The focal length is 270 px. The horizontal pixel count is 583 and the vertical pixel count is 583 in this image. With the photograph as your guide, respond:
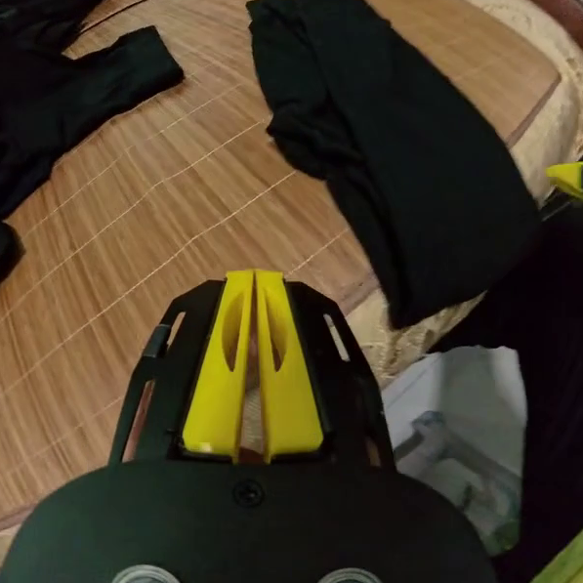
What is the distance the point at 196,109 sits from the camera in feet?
0.907

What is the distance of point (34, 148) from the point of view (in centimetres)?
23.0

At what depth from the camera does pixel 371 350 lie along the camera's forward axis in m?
0.228

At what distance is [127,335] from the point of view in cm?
20.9

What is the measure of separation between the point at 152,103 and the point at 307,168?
23.9cm

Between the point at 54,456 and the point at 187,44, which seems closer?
the point at 54,456

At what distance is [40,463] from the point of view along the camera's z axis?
16.4cm

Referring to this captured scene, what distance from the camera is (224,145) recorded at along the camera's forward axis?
26.1 cm

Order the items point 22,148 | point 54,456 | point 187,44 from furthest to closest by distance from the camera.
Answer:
point 187,44 > point 22,148 > point 54,456

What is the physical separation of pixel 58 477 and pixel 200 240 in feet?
0.905

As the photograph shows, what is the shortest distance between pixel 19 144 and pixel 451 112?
0.569 metres

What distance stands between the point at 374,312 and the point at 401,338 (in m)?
0.040

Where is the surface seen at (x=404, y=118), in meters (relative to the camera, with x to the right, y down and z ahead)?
(0.130, -0.184, 0.255)

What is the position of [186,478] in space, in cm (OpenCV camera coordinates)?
(-2.0, 3.9, 4.7)

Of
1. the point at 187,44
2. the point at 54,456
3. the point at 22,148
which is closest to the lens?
the point at 54,456

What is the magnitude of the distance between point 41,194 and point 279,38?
40.0 cm

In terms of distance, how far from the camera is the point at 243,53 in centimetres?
30.8

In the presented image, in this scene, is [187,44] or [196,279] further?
[187,44]

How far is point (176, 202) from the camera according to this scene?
242 millimetres

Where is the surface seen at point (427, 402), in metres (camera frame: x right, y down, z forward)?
(0.464, 0.369, 0.834)

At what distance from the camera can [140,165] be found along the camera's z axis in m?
0.254

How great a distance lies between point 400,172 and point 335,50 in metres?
0.209
